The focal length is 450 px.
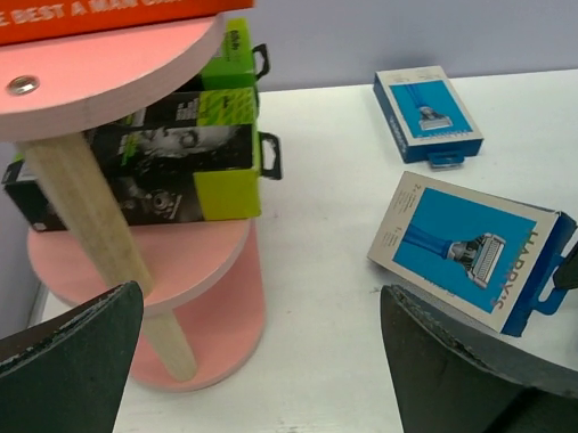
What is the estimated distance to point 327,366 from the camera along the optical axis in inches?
18.66

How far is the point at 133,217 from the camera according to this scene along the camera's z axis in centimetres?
34.3

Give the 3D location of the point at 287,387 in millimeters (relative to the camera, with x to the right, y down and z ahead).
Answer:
(-1, 180, 460)

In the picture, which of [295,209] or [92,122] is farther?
[295,209]

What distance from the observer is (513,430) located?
66 mm

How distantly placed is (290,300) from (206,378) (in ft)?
0.445

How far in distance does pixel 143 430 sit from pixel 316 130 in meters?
0.493

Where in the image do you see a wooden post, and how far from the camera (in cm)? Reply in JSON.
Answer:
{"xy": [104, 235], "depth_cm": 25.2}

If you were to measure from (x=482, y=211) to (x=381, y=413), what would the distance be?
8.75 inches

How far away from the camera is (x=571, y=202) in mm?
612

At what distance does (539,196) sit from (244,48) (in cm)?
45.2

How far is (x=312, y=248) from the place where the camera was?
22.63 inches

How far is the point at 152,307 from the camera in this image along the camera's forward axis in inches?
12.21

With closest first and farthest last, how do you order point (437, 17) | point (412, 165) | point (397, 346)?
point (397, 346) < point (412, 165) < point (437, 17)

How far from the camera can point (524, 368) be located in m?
0.078

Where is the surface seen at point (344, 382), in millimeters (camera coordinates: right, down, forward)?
(59, 174, 463)

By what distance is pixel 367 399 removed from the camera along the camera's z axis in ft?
1.478

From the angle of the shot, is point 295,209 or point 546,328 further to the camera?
point 295,209
